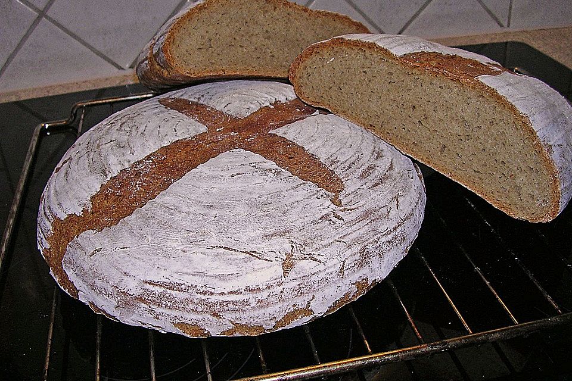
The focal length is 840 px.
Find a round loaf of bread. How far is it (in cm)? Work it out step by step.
Pixel: (228, 212)
Edge pixels: (40, 221), (425, 200)
Apparent span = √((425 − 40)² + (221 − 200)²) = 386 px
True span ≈ 25.9 cm
Depth = focal length × true span ÷ apparent span = 840 × 25.9 ÷ 386 = 56.4 cm
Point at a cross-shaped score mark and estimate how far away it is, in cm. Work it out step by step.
Pixel: (189, 159)
Edge pixels: (46, 238), (315, 109)
Apparent span = √((315 − 46)² + (238 − 109)²) = 298 px
True span ≈ 21.0 cm
Depth = focal length × true span ÷ apparent span = 840 × 21.0 ÷ 298 = 59.2 cm
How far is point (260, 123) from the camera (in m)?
0.630
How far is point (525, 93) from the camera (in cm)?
59.8
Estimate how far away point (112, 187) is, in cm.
57.8
